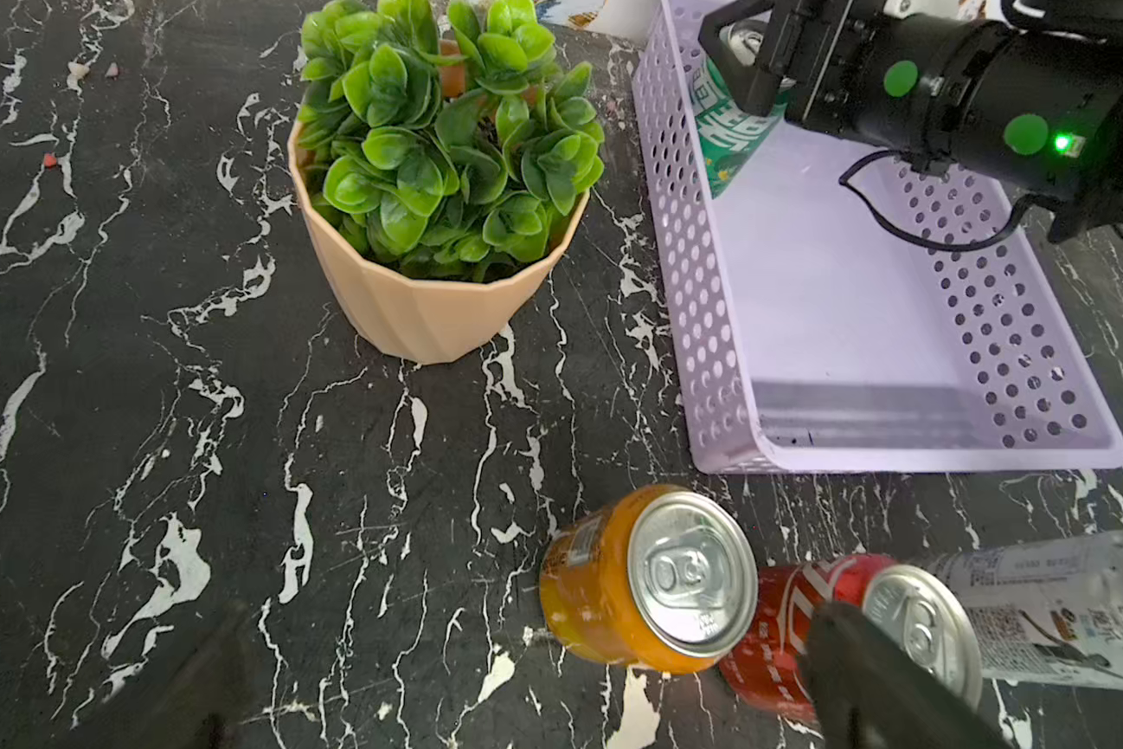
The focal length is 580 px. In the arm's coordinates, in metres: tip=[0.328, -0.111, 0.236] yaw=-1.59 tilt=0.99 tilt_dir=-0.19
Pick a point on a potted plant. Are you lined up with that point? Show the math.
Potted plant: pixel (447, 138)
Spot straight below the gripper: (417, 642)
Error right in the picture ≈ -0.017 m (measured in the arm's xy plane; from this camera angle, the point appears right of the landing spot)
Error up in the picture ≈ 0.170 m
Picture right, in the arm's axes = (cos(yaw), sin(yaw)) = (cos(-1.59), sin(-1.59)) = (-0.019, -1.000)
Picture up, in the arm's axes = (-sin(yaw), cos(yaw)) = (1.000, -0.019)
Move = error right · picture right + error up · picture up = -0.017 · (-0.019, -1.000) + 0.170 · (1.000, -0.019) = (0.170, 0.014) m
Target = tip + move = (0.328, -0.111) + (0.170, 0.014) = (0.498, -0.097) m
Distance to move = √(0.170² + 0.014²) = 0.171 m
Lined up (within 0.02 m)? 0.171 ≥ 0.02, so no
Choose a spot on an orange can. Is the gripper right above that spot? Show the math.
Orange can: pixel (650, 574)
Spot straight below the gripper: (417, 642)
Error right in the picture ≈ 0.075 m
Error up in the picture ≈ 0.020 m
Picture right, in the arm's axes = (cos(yaw), sin(yaw)) = (cos(-1.59), sin(-1.59)) = (-0.019, -1.000)
Picture up, in the arm's axes = (-sin(yaw), cos(yaw)) = (1.000, -0.019)
Move = error right · picture right + error up · picture up = 0.075 · (-0.019, -1.000) + 0.020 · (1.000, -0.019) = (0.019, -0.075) m
Target = tip + move = (0.328, -0.111) + (0.019, -0.075) = (0.347, -0.186) m
Distance to move = √(0.019² + (-0.075)²) = 0.077 m
Lined up (within 0.02 m)? 0.077 ≥ 0.02, so no
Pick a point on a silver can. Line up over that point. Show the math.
Silver can: pixel (1111, 610)
Spot straight below the gripper: (417, 642)
Error right in the picture ≈ 0.264 m
Error up in the picture ≈ 0.010 m
Picture right, in the arm's axes = (cos(yaw), sin(yaw)) = (cos(-1.59), sin(-1.59)) = (-0.019, -1.000)
Picture up, in the arm's axes = (-sin(yaw), cos(yaw)) = (1.000, -0.019)
Move = error right · picture right + error up · picture up = 0.264 · (-0.019, -1.000) + 0.010 · (1.000, -0.019) = (0.005, -0.264) m
Target = tip + move = (0.328, -0.111) + (0.005, -0.264) = (0.333, -0.375) m
Distance to move = √(0.005² + (-0.264)²) = 0.264 m
Lined up before moving (within 0.02 m)? 0.264 ≥ 0.02, so no
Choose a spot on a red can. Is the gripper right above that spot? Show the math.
Red can: pixel (759, 668)
Spot straight below the gripper: (417, 642)
Error right in the picture ≈ 0.159 m
Error up in the picture ≈ -0.011 m
Picture right, in the arm's axes = (cos(yaw), sin(yaw)) = (cos(-1.59), sin(-1.59)) = (-0.019, -1.000)
Picture up, in the arm's axes = (-sin(yaw), cos(yaw)) = (1.000, -0.019)
Move = error right · picture right + error up · picture up = 0.159 · (-0.019, -1.000) + (-0.011) · (1.000, -0.019) = (-0.014, -0.159) m
Target = tip + move = (0.328, -0.111) + (-0.014, -0.159) = (0.314, -0.270) m
Distance to move = √((-0.014)² + (-0.159)²) = 0.160 m
Lined up (within 0.02 m)? 0.160 ≥ 0.02, so no
